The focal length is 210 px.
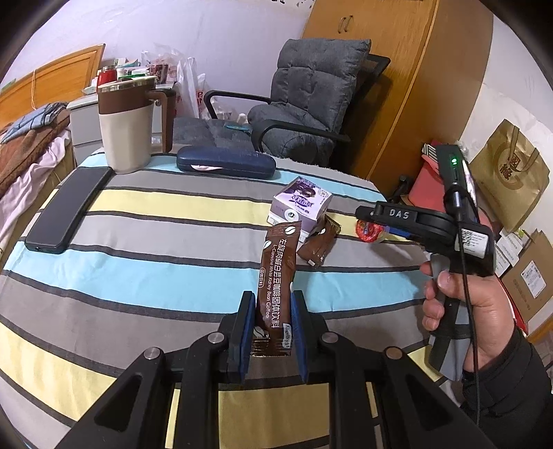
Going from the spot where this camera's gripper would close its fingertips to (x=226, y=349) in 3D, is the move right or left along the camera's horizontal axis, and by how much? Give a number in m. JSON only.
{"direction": "left", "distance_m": 0.019}

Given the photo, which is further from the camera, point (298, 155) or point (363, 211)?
point (298, 155)

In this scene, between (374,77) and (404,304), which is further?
(374,77)

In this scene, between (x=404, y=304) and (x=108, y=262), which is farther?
(x=404, y=304)

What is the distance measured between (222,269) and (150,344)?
87mm

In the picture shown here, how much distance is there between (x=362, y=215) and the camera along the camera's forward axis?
0.237m

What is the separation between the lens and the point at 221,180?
274 millimetres

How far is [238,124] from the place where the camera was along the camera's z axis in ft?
2.060

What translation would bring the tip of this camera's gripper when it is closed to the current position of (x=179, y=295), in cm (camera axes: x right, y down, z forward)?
(-7.3, 0.7, 1.8)

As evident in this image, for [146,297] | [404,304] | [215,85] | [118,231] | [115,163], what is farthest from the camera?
[215,85]

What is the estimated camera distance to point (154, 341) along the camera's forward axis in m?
0.117

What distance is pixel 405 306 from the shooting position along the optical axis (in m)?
0.197

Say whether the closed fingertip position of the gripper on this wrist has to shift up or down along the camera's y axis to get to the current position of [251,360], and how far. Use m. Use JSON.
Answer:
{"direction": "down", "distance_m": 0.047}

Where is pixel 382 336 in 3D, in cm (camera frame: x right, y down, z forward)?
(10.1, 8.8, 16.6)

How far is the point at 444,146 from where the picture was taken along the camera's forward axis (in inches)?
5.42

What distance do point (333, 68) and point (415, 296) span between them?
0.517m

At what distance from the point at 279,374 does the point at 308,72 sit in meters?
0.647

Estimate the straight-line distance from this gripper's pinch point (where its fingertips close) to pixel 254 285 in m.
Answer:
0.047

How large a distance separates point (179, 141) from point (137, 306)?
0.470 metres

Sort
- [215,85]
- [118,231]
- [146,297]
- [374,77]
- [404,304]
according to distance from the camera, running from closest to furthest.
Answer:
[146,297] < [118,231] < [404,304] < [374,77] < [215,85]

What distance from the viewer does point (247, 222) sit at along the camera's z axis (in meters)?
0.229

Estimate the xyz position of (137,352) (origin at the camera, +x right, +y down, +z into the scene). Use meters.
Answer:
(-0.092, 0.075, 0.107)

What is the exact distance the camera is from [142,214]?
0.193 m

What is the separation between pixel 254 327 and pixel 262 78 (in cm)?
121.3

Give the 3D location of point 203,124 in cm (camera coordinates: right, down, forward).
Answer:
(-22.7, -37.4, 57.8)

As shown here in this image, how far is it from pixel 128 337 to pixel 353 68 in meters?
0.597

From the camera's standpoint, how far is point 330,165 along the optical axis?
57.9cm
